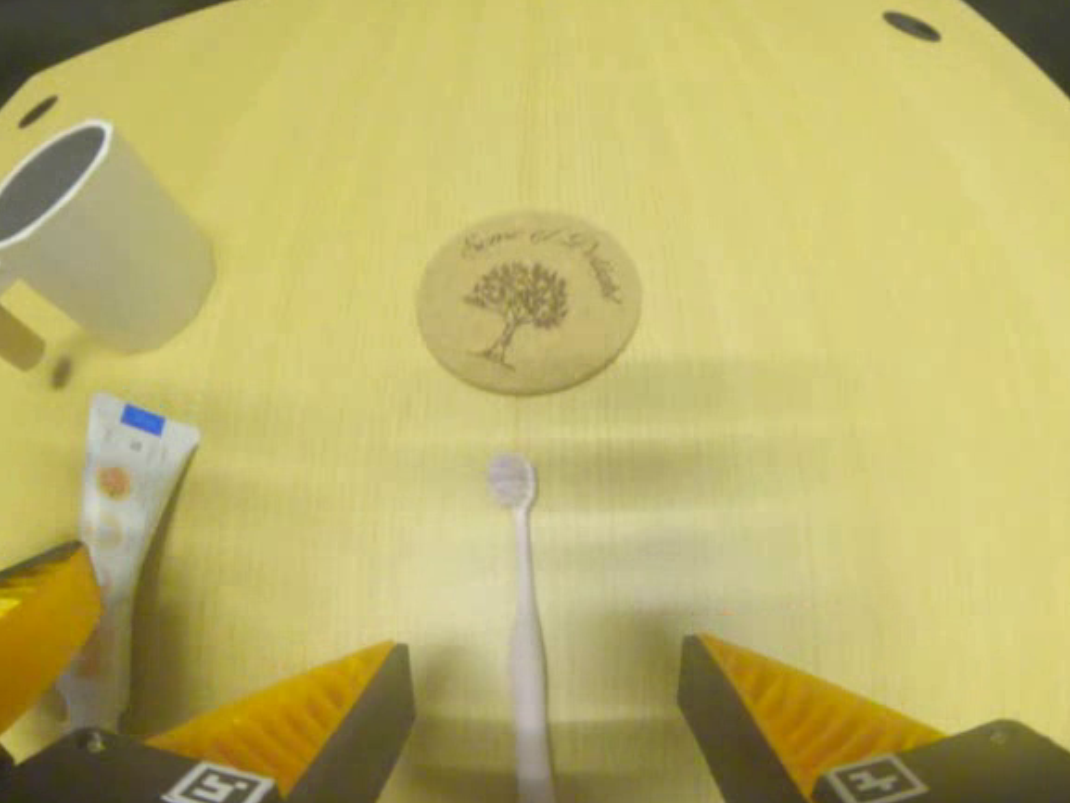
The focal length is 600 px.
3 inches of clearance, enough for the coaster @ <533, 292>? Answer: no
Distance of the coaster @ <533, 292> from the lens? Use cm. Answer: roughly 26.3 centimetres
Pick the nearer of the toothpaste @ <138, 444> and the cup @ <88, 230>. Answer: the cup
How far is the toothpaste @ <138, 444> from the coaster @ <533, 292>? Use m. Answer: roughly 0.191 metres
